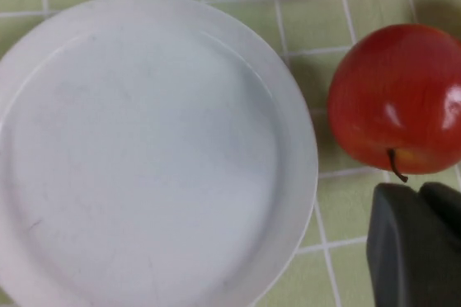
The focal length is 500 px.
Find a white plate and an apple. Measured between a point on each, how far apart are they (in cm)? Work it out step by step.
White plate: at (140, 156), depth ≈ 28.3 cm
Apple: at (406, 101), depth ≈ 24.1 cm
Gap in the image plane ≈ 13.8 cm
Depth gap = 28.3 − 24.1 = 4.2 cm
Total distance = √(gap in the image plane² + depth gap²) = √(13.8² + 4.2²) = 14.4 cm
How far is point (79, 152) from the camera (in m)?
0.28
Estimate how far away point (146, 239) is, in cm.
27.1
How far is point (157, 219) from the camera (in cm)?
27.4
